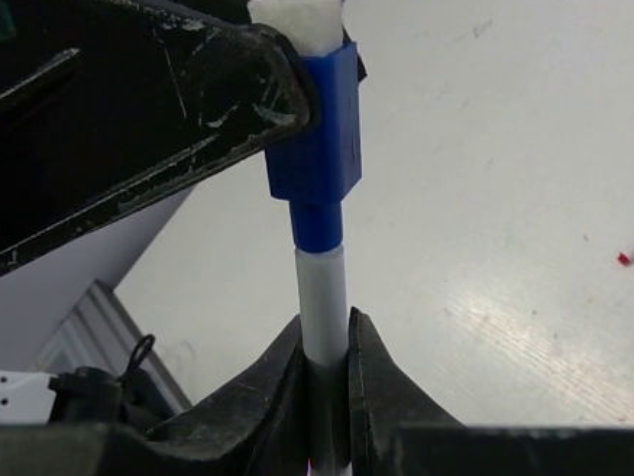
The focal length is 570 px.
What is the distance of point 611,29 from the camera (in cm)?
53.7

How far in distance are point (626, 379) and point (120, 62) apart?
1.366ft

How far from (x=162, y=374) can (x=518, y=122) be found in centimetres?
47.7

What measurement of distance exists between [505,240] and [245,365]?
29.7 cm

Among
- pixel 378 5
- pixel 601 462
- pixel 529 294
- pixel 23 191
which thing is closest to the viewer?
pixel 601 462

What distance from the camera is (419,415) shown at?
80mm

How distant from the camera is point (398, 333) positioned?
1.692 ft

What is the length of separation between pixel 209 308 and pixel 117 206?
59.5 cm

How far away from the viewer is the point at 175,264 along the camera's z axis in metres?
0.751

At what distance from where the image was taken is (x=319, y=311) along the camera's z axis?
0.105 meters

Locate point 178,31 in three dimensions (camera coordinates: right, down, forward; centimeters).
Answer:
(-1.9, -2.8, 8.0)

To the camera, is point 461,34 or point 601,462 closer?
point 601,462

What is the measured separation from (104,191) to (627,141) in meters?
0.490

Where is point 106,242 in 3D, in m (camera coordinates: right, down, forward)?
(-0.294, 0.007, 0.814)

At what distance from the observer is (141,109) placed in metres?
0.088

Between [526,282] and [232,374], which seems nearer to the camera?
[526,282]

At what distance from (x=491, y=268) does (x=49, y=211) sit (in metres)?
0.439

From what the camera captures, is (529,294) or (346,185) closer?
(346,185)

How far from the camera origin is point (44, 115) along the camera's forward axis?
95 millimetres

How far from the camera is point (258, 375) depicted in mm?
99

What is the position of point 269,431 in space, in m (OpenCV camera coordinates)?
(-0.006, 0.026, 0.077)

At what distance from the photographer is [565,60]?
21.74 inches

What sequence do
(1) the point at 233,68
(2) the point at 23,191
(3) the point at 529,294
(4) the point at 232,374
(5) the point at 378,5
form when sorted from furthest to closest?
(5) the point at 378,5
(4) the point at 232,374
(3) the point at 529,294
(2) the point at 23,191
(1) the point at 233,68
